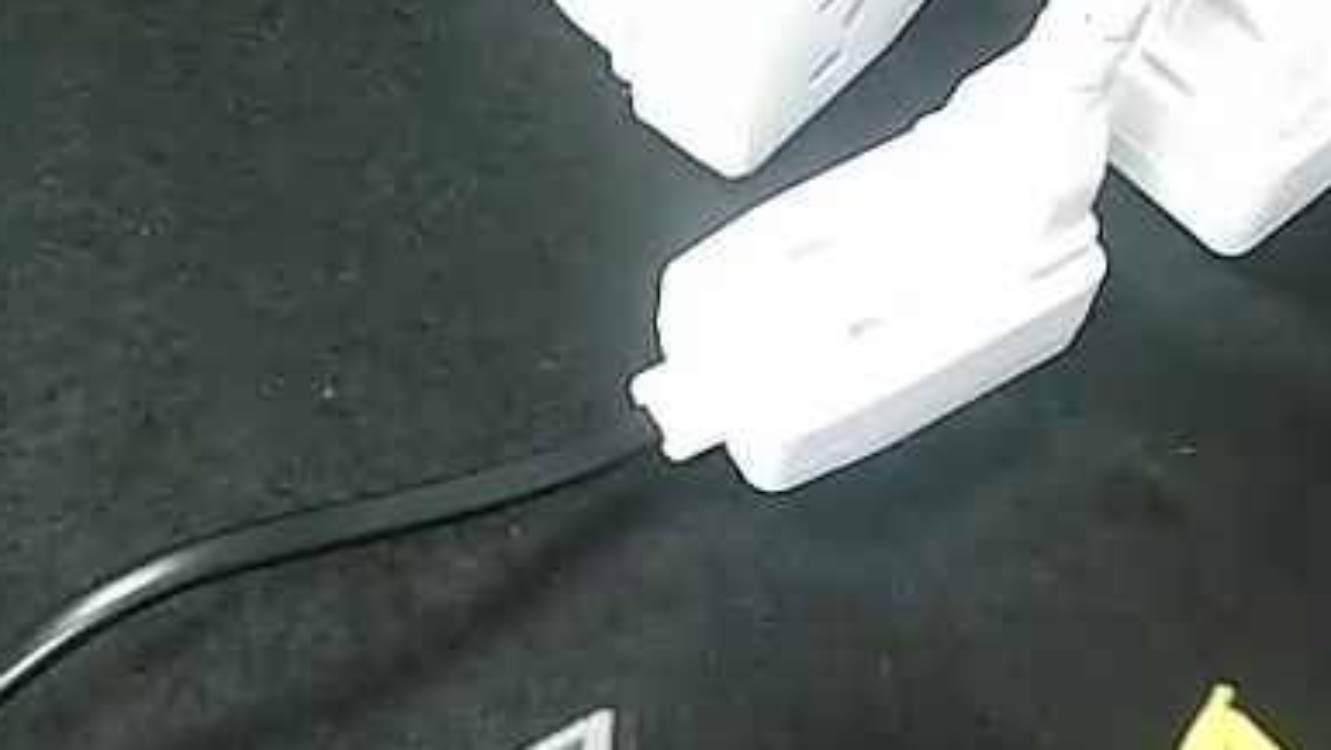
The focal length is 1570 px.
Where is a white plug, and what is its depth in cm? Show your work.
Location: (935, 264)
Endpoints: (672, 454), (1103, 124)
Span in pixels = sqrt((1103 - 672)^2 + (454 - 124)^2) = 543 px
Physical span: about 6.2 cm
Depth = focal length * physical span / span in pixels = 1570 * 6.2 / 543 = 17.9 cm
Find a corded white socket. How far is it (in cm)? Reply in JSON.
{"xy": [1311, 29], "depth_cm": 18.5}
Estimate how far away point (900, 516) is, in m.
0.195
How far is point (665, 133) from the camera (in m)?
0.215
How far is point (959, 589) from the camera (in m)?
0.191
